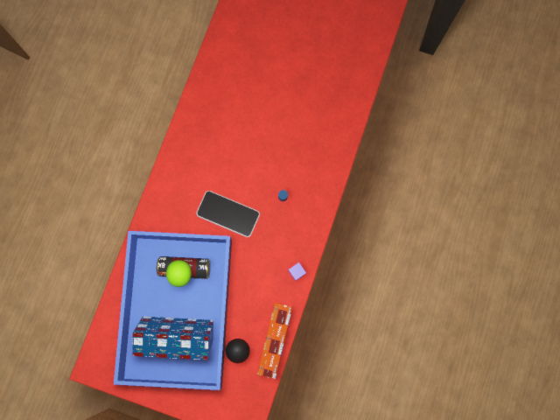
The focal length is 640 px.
Say which is nearer to the lens: pixel (90, 204) or the phone located at (227, 213). Answer: the phone located at (227, 213)
How much distance separates the camera from the box located at (173, 338)? A rough figure will do. Answer: around 5 ft
How far apart are pixel (414, 102) and the can located at (195, 265) in real space, point to point? A rough figure will do. Answer: around 4 ft
